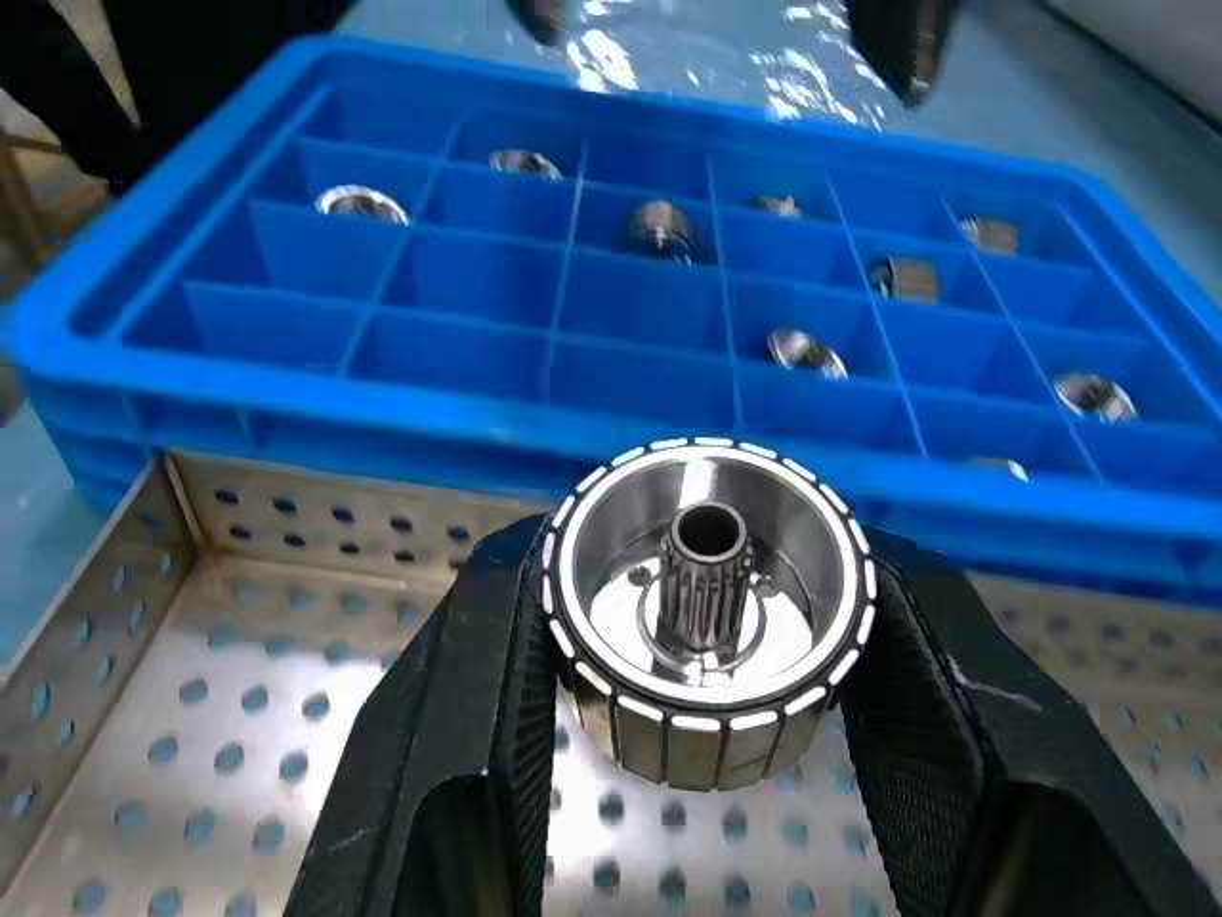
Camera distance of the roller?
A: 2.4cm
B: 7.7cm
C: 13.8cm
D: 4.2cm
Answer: B
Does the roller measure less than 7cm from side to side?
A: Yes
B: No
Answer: A
